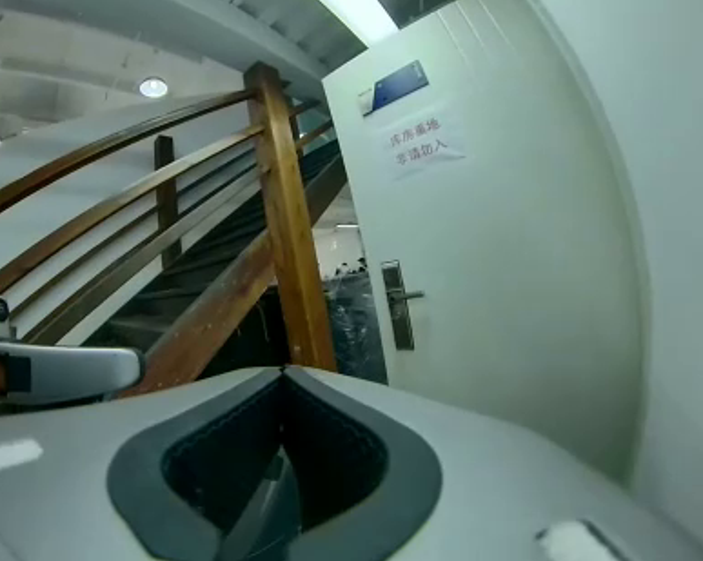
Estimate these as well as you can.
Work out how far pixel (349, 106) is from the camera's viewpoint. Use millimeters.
The camera is 1000 mm from pixel (349, 106).
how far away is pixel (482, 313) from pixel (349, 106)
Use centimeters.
The distance is about 92.3 cm.
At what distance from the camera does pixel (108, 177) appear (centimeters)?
The depth is 152.0 cm.
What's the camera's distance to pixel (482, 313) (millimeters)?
909 mm, roughly.
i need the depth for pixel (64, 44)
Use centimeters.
It's roughly 88.6 cm from the lens.
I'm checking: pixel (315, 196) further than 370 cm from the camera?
no
